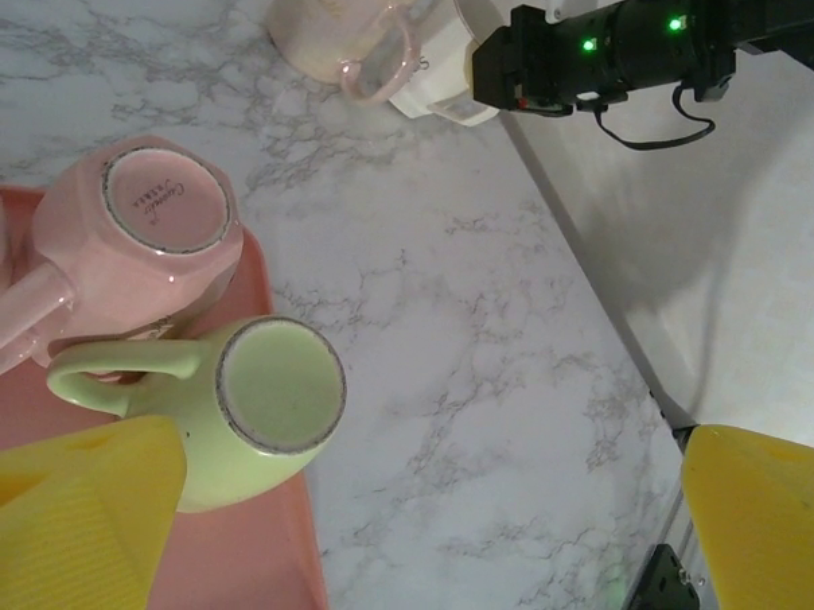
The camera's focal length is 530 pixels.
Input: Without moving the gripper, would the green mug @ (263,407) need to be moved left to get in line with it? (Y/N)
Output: N
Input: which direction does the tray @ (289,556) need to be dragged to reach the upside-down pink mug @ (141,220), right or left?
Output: left
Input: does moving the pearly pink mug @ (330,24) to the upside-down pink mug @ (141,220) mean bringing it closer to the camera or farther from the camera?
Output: closer
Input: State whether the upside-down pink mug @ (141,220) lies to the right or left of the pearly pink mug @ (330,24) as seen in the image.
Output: left
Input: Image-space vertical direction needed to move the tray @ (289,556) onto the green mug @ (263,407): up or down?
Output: up
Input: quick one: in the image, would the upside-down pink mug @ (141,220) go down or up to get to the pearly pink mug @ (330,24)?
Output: up
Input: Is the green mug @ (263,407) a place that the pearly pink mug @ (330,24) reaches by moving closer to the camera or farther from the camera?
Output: closer
